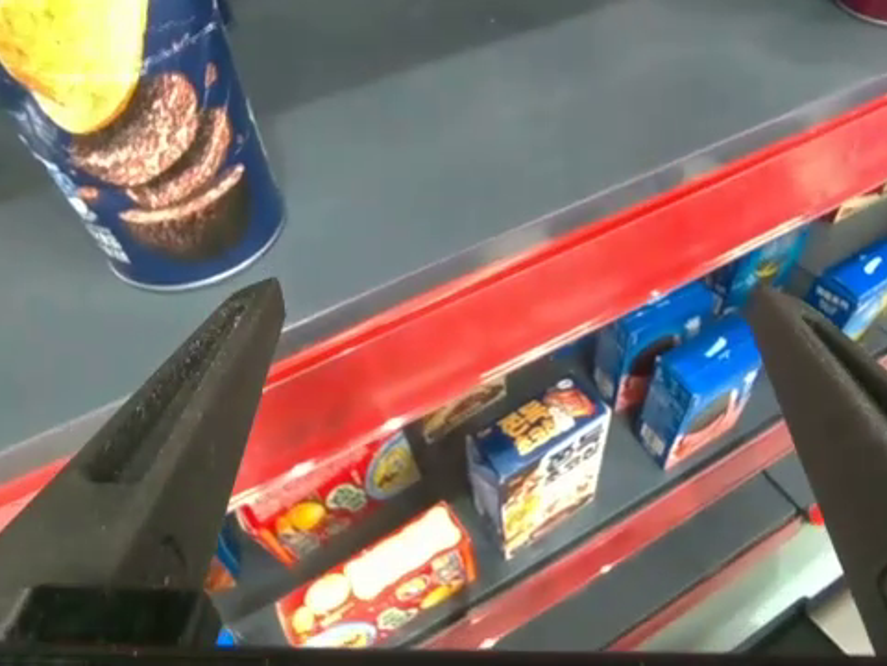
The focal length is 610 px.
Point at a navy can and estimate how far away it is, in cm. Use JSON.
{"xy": [109, 74], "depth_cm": 15.6}
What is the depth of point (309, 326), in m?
0.202
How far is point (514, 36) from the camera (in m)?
0.324
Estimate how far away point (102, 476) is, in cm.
8.1
